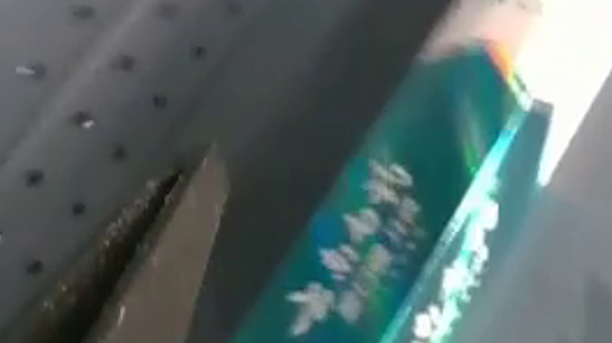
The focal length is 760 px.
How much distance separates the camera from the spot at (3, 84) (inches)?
9.9 inches.
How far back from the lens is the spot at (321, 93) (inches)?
11.7 inches.
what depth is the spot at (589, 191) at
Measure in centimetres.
23.7 centimetres.
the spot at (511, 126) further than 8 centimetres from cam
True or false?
True.
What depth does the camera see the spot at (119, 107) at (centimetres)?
28.9 centimetres.
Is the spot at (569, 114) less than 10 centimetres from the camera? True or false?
False.
